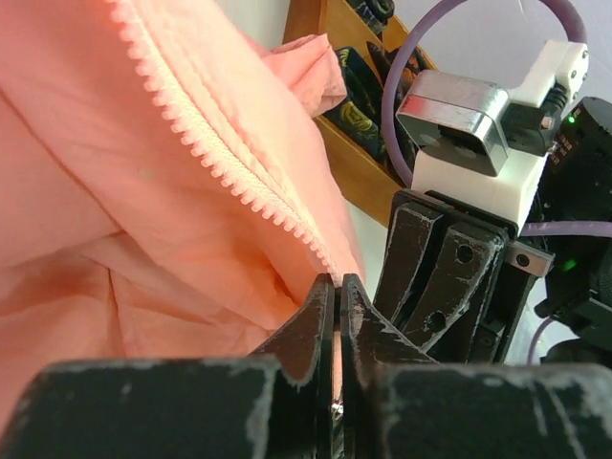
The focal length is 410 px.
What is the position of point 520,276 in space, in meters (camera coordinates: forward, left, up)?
(0.183, -0.100, -0.022)

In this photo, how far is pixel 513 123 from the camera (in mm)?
154

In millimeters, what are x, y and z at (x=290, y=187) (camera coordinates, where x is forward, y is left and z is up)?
(126, 4, 13)

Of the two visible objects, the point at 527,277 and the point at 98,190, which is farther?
the point at 527,277

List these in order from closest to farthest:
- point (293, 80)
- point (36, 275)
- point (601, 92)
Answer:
point (36, 275), point (293, 80), point (601, 92)

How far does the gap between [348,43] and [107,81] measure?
0.343 meters

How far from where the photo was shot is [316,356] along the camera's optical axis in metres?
0.078

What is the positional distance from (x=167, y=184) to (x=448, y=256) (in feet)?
0.387

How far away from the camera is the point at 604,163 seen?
0.195m

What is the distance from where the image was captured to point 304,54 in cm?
24.6

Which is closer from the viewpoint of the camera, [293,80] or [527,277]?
[527,277]

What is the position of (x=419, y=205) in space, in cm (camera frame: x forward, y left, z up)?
(19.6, -5.5, 1.2)

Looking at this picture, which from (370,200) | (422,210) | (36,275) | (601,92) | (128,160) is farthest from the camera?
(601,92)

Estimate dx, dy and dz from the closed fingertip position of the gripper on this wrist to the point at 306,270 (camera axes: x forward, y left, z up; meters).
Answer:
(0.001, 0.012, 0.004)

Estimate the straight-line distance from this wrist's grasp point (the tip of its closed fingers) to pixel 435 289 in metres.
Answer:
0.058

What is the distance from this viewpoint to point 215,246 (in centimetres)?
16.1

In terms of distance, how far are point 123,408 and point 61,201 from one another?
0.122 m

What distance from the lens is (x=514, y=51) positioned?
22.03 inches

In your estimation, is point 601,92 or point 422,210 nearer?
point 422,210

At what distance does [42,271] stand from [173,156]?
0.072 m

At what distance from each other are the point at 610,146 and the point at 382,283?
13.3cm

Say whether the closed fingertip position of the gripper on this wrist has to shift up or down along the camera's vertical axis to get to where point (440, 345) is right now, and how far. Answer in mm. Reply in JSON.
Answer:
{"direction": "down", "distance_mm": 38}

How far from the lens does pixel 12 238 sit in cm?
12.6

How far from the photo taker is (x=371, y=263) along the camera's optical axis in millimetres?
366

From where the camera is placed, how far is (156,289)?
0.187 metres

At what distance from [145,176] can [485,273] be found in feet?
0.461

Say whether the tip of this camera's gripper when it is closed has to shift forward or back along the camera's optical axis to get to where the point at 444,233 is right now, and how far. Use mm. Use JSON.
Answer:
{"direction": "forward", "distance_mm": 41}
